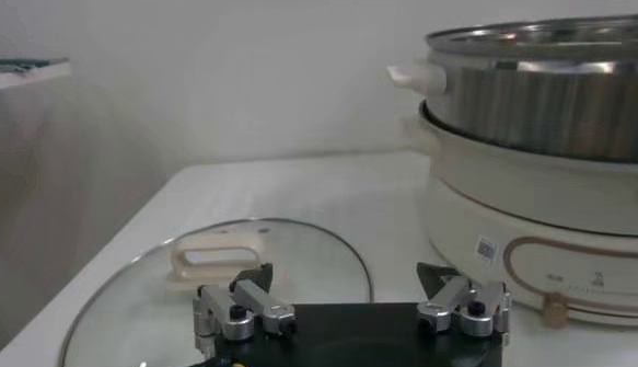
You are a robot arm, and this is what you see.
Question: what depth is pixel x=607, y=141 at
[A] 220 millimeters
[B] 153 millimeters
Answer: [A] 220 millimeters

Question: what depth is pixel x=186, y=305 at
[A] 353 millimeters
[B] 593 millimeters
Answer: [A] 353 millimeters

Question: what depth is pixel x=130, y=205 at
[A] 101 millimeters
[B] 383 millimeters
[C] 197 millimeters
[D] 745 millimeters
Answer: [D] 745 millimeters

Question: what depth is pixel x=74, y=20 at
[A] 604 millimeters
[B] 1237 millimeters
Answer: [A] 604 millimeters

Question: what depth is pixel x=568, y=288 at
[A] 172 millimeters
[B] 271 millimeters
[C] 110 millimeters
[D] 425 millimeters
Answer: [B] 271 millimeters

Question: what depth is pixel x=130, y=211 at
[A] 406 millimeters
[B] 753 millimeters
Answer: [B] 753 millimeters

